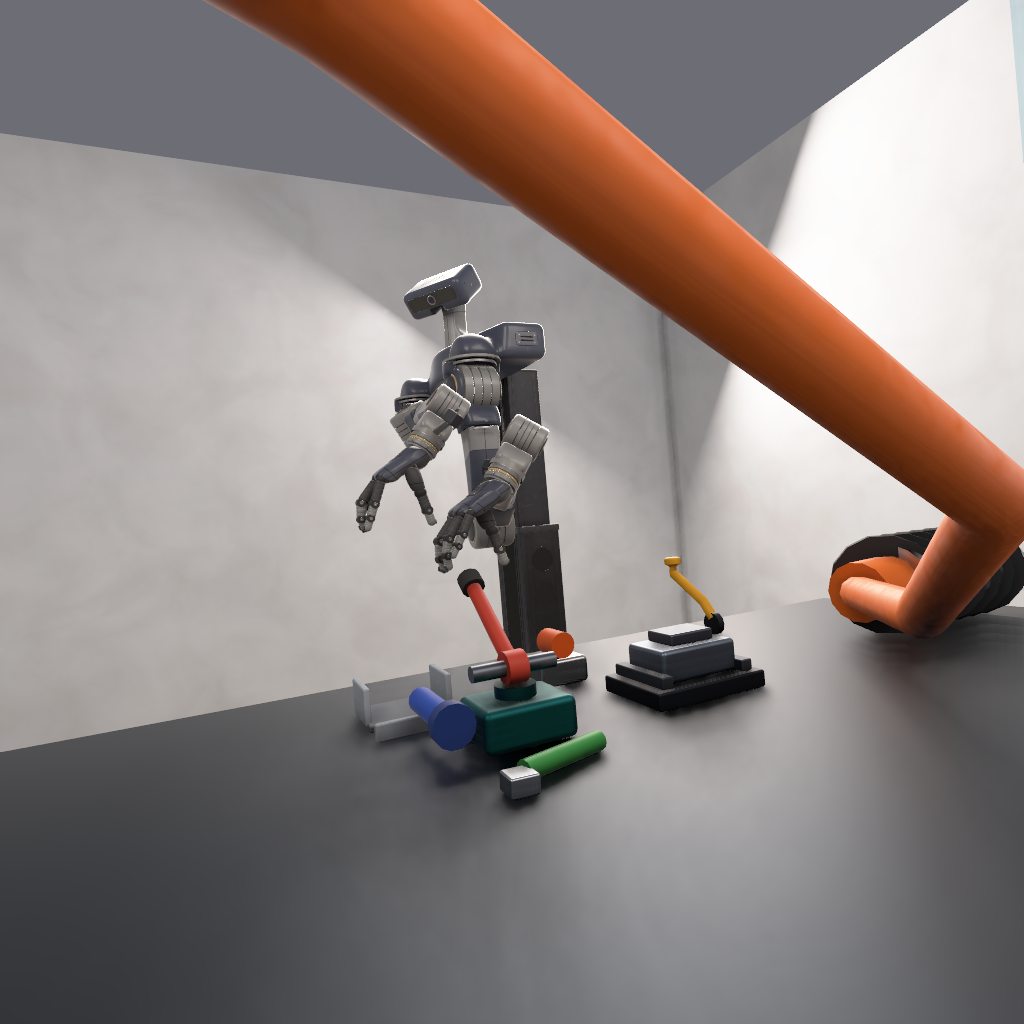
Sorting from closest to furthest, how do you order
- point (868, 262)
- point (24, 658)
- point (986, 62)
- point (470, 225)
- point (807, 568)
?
point (986, 62) → point (24, 658) → point (868, 262) → point (807, 568) → point (470, 225)

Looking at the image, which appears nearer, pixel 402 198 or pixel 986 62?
pixel 986 62

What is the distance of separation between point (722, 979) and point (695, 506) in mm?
3804

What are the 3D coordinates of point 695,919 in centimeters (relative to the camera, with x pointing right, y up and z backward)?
(12.8, -28.5, -44.1)

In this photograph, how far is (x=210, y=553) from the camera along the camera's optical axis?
3008mm

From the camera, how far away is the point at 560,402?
3.843 meters

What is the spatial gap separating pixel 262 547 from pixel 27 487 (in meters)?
0.985

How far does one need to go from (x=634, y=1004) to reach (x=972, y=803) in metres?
0.395

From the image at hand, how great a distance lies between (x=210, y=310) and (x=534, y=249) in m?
1.869

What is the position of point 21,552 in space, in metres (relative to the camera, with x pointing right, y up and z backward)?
(-2.104, -0.174, -2.702)

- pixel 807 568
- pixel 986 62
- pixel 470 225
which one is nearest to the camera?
pixel 986 62

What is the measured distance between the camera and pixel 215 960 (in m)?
0.439

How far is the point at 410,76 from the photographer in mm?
261

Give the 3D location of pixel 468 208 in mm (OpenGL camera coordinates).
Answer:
(-251, 1752, -3636)

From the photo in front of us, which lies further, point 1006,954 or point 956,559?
point 956,559

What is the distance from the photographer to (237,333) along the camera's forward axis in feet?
10.152

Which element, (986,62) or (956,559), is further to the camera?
(986,62)

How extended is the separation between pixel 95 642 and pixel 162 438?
3.148 ft

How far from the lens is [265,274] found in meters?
3.159

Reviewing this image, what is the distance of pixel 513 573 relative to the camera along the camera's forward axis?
1610mm

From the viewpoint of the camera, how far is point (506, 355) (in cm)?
135.7

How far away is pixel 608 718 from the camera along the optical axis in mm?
873

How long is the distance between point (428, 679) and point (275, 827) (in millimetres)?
546
